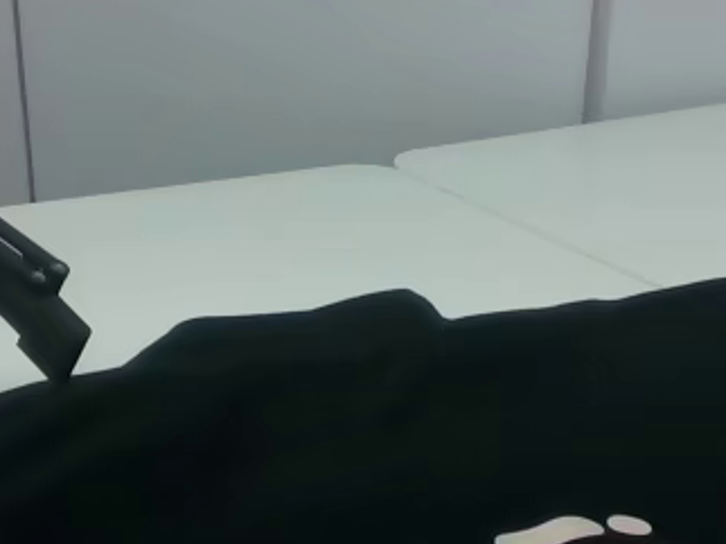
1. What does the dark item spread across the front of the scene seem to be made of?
Soft fabric
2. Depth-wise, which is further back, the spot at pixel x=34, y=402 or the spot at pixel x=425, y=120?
spot at pixel x=425, y=120
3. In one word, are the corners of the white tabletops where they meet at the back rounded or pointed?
Rounded
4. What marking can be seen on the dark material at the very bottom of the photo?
There are pale, rounded patches that look like part of a printed design.
